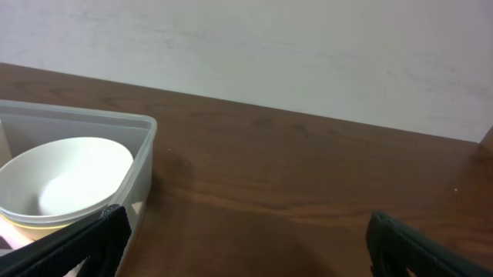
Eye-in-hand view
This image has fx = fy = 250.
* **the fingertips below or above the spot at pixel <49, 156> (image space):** Below.
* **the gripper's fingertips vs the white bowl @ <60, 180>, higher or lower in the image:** Lower.
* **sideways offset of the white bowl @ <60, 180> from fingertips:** 190 millimetres left.
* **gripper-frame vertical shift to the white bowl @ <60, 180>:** 75 millimetres down.
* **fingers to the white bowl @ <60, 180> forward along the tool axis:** 141 millimetres.
